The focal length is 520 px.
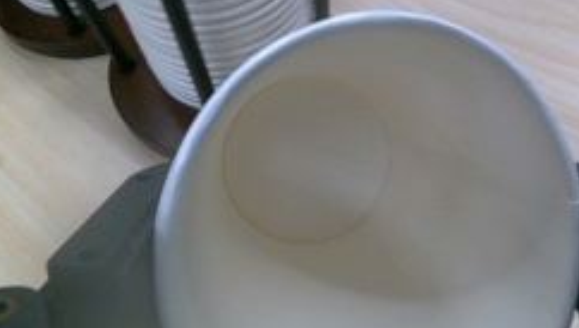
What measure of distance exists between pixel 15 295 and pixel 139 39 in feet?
0.509

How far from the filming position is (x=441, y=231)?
10.4 centimetres

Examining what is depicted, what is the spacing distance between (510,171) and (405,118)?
0.085 feet

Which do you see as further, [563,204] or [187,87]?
[187,87]

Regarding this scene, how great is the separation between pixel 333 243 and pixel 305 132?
29 millimetres

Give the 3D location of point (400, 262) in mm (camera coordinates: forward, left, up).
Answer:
(111, -24, -21)

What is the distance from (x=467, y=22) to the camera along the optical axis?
0.253 metres

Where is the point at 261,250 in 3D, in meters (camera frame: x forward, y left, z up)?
(0.121, 0.006, -0.020)

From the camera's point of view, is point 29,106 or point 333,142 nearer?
point 333,142

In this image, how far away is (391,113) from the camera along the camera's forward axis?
111 millimetres

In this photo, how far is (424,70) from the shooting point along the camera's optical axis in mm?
85

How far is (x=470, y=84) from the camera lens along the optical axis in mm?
82

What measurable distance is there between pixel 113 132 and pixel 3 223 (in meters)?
0.058

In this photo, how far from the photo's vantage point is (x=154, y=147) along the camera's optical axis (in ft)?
0.743

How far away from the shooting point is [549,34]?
0.801 ft

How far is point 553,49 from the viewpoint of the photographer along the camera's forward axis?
240mm

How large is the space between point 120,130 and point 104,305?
0.189m

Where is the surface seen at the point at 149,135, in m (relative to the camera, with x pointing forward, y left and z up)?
(0.225, 0.059, 0.012)

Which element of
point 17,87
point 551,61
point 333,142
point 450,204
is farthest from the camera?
point 17,87

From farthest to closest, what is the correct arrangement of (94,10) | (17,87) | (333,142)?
1. (17,87)
2. (94,10)
3. (333,142)

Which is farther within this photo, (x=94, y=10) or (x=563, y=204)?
(x=94, y=10)

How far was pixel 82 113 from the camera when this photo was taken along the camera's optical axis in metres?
0.248

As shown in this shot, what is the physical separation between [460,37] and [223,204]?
69 mm
